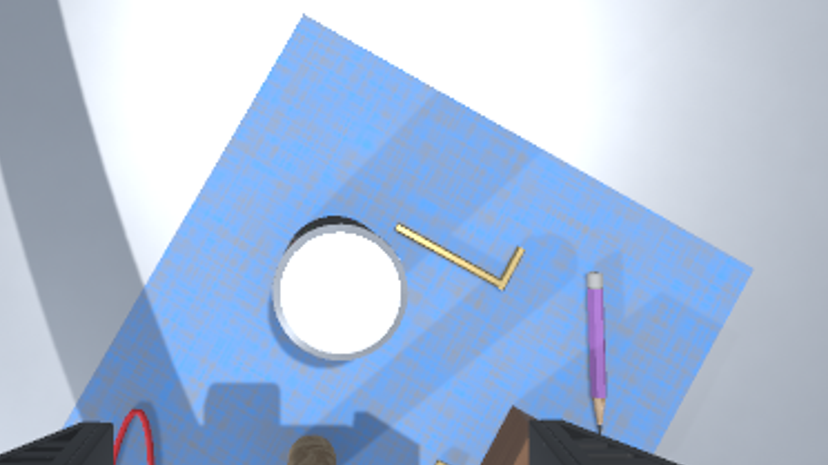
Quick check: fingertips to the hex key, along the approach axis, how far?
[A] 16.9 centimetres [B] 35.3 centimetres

B

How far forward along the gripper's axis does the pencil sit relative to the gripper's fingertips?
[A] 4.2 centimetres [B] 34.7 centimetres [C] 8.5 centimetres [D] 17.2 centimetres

B

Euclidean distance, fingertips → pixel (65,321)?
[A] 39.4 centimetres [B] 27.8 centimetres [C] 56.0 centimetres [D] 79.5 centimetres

A

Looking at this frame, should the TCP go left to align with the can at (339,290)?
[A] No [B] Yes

A

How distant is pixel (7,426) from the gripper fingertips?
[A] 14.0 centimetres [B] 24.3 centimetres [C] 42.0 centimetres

C

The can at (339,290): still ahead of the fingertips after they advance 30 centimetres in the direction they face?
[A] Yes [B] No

B

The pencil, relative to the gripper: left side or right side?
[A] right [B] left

A

